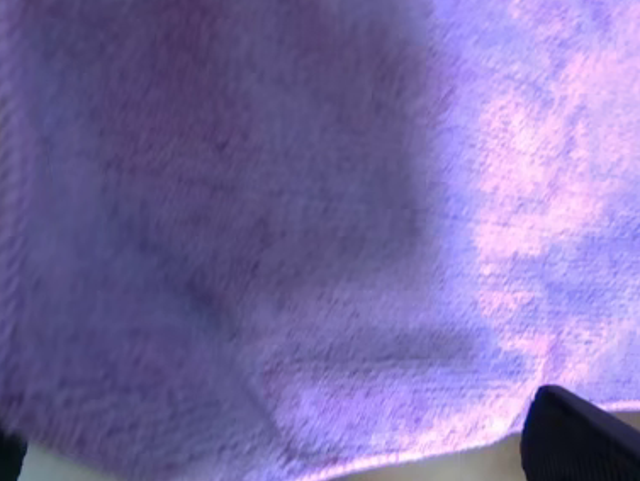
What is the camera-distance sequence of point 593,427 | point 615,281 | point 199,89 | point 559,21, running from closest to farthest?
point 593,427 → point 199,89 → point 559,21 → point 615,281

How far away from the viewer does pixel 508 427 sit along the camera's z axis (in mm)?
164

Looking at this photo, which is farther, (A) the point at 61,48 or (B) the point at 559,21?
(B) the point at 559,21

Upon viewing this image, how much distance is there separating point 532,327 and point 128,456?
0.12m

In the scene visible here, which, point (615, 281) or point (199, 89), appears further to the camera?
point (615, 281)

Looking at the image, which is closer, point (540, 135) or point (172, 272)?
point (172, 272)

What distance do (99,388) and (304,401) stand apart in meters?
0.05

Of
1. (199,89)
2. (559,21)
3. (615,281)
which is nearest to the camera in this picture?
(199,89)

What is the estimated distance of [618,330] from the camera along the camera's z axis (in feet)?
0.62

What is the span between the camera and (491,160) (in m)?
0.15

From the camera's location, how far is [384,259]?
13.4cm

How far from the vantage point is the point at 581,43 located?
6.30 inches

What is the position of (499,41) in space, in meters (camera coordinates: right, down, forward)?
(0.045, -0.050, 0.142)

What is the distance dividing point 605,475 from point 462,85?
0.09m

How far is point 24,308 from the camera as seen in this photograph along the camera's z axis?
8.1 centimetres

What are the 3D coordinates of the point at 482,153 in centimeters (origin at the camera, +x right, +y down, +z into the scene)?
(4.1, -2.2, 14.6)

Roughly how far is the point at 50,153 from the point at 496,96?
109 millimetres

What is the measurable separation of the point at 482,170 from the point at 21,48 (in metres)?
0.11

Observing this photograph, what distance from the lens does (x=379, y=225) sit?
0.429 ft

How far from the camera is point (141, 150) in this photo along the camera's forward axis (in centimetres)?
9.8

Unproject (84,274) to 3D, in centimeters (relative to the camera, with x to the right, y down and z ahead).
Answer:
(-4.0, 0.6, 9.0)

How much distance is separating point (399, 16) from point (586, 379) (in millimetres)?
130

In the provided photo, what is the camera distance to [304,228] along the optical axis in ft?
0.40
